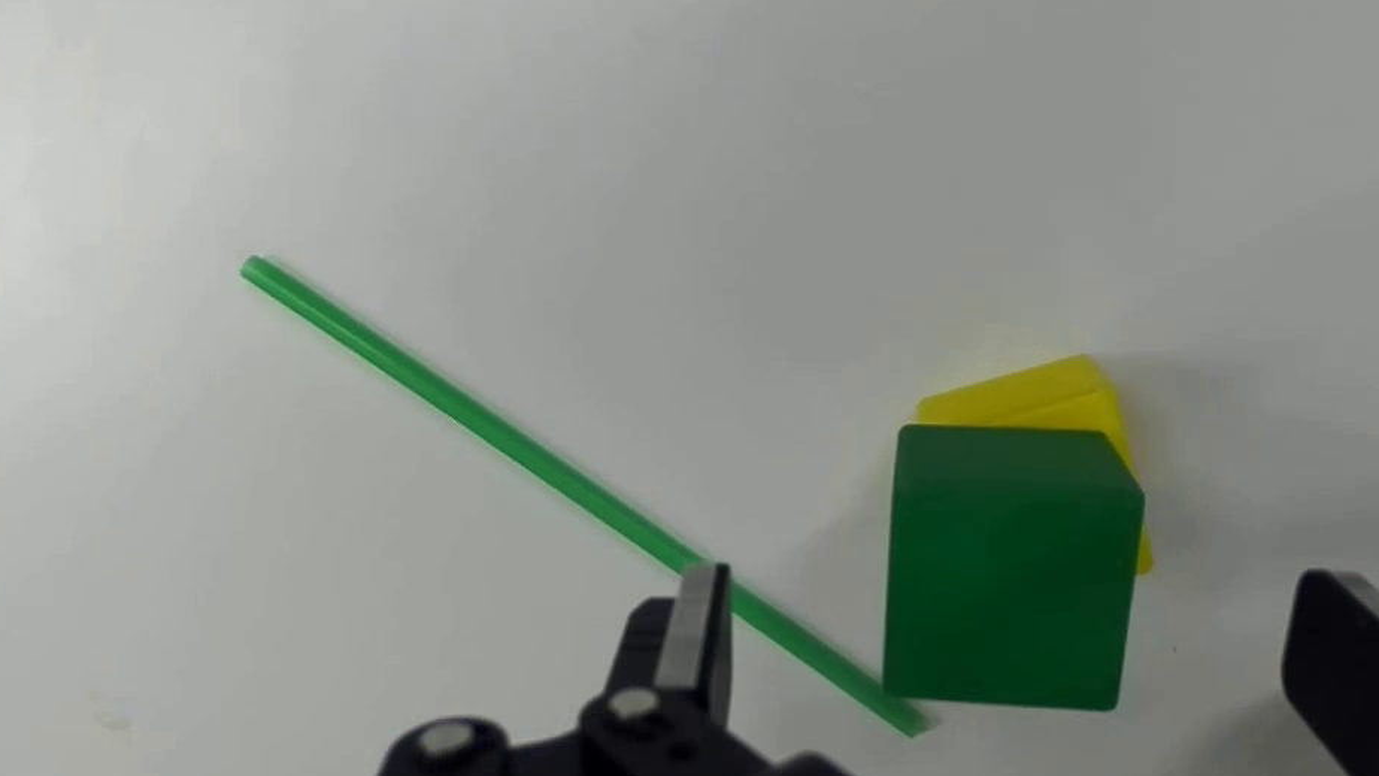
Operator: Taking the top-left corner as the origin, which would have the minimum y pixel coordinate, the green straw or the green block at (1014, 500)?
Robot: the green straw
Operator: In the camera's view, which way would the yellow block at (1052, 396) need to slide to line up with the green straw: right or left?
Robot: left
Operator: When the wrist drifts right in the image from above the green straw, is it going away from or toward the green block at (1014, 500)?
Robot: toward
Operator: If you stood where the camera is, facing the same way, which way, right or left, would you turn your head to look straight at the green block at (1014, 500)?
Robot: right
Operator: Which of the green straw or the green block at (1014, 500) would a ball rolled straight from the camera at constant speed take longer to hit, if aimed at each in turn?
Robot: the green straw
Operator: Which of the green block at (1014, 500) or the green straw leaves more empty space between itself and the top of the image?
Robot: the green block
